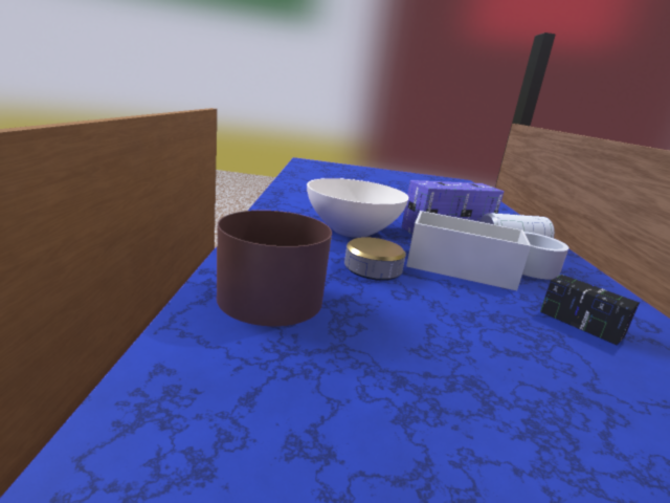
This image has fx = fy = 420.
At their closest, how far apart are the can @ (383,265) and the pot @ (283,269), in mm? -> 78
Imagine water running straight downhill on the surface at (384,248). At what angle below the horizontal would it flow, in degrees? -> 0
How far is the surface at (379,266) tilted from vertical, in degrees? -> 0
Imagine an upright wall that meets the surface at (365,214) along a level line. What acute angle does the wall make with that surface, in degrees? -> 21
